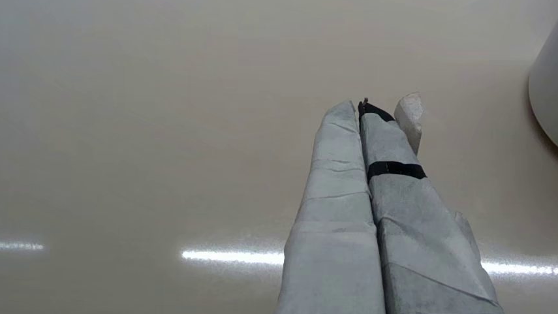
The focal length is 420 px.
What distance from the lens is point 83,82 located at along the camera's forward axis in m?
0.233

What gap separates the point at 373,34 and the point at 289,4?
0.175 feet

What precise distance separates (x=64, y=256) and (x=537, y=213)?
200 mm

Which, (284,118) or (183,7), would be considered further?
(183,7)

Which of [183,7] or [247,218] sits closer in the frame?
[247,218]

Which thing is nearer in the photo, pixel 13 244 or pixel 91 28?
pixel 13 244

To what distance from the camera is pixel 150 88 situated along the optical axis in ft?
0.738

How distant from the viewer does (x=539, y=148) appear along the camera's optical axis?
0.177 metres

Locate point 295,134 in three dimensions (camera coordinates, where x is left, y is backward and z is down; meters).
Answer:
(-0.008, -0.199, -0.011)

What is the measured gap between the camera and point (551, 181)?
17.0 centimetres

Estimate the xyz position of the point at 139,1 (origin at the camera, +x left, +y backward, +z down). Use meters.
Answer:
(0.083, -0.256, -0.093)

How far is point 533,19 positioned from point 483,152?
0.089 m

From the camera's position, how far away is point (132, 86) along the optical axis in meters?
0.227

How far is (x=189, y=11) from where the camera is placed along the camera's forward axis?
247 millimetres

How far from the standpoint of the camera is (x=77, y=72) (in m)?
0.237

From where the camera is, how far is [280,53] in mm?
222

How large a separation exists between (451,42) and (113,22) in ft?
0.628

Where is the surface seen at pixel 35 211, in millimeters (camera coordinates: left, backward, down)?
(109, -202, 24)

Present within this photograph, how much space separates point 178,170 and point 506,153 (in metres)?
0.149

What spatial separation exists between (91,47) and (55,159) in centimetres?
6.9

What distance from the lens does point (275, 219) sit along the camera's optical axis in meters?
0.183
